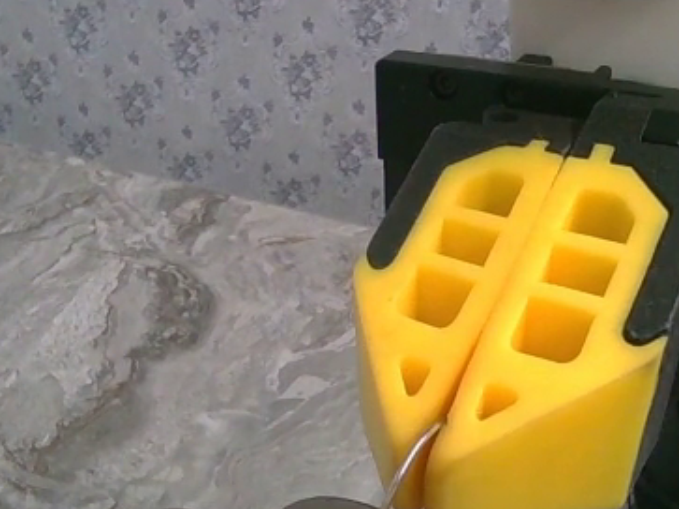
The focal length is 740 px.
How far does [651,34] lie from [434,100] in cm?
4.4

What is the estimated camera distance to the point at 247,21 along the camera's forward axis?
27.70 inches

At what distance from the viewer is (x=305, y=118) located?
734 millimetres

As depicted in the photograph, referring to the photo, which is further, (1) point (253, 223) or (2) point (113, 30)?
(2) point (113, 30)

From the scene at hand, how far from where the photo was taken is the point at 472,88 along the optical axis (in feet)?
0.51

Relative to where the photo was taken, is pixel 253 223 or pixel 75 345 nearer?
pixel 75 345

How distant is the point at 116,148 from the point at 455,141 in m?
0.72

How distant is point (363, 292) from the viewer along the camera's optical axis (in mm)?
119

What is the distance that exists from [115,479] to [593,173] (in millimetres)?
348

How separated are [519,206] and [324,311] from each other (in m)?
0.44

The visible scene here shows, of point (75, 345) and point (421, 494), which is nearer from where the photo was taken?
point (421, 494)

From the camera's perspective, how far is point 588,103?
0.472ft

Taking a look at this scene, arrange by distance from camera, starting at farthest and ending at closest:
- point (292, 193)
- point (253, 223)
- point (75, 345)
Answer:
point (292, 193) → point (253, 223) → point (75, 345)

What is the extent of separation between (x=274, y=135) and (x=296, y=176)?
47mm

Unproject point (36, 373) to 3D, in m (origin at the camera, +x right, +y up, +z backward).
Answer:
(-0.190, -0.075, -0.459)

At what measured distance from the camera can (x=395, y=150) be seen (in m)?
0.17

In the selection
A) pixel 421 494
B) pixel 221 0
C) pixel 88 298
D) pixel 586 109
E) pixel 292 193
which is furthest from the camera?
pixel 292 193

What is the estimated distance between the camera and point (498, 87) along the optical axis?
0.496ft

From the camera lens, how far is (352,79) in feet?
2.31

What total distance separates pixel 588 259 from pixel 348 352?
410mm

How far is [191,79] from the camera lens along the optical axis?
2.443ft

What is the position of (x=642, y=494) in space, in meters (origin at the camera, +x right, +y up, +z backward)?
(0.178, -0.141, -0.416)

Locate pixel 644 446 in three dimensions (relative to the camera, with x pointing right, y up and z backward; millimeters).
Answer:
(49, -31, -115)
